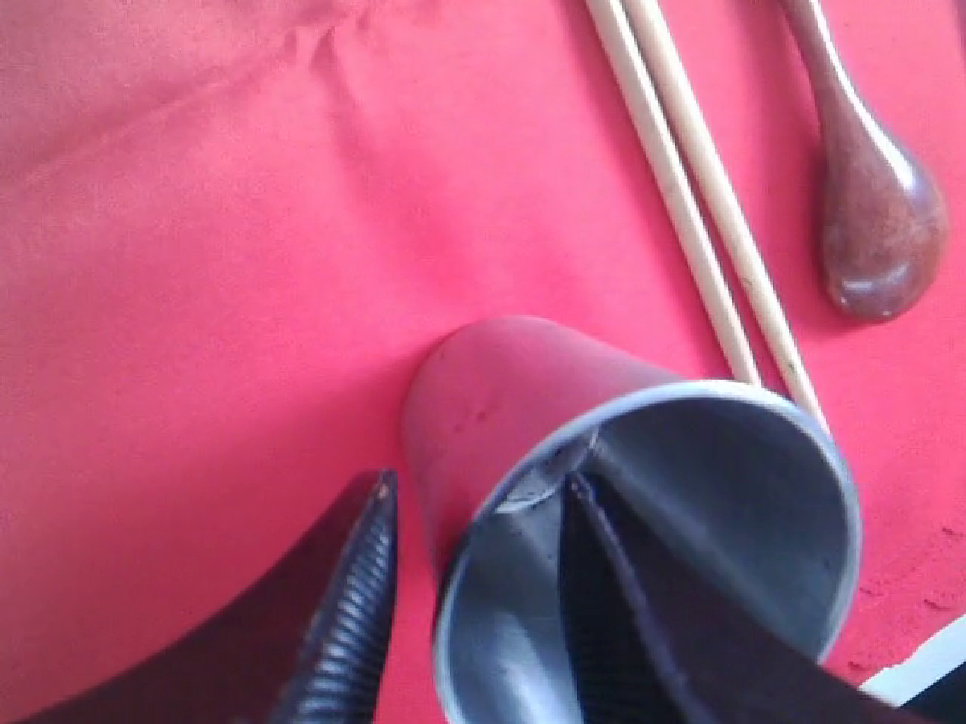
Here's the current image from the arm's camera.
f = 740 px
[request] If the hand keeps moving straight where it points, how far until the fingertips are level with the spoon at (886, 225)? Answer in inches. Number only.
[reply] 4
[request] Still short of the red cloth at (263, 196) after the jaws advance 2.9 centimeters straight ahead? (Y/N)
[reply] Y
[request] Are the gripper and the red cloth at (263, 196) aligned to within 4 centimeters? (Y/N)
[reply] N
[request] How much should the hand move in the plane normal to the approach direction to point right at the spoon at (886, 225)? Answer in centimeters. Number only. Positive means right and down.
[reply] (+11, -3)
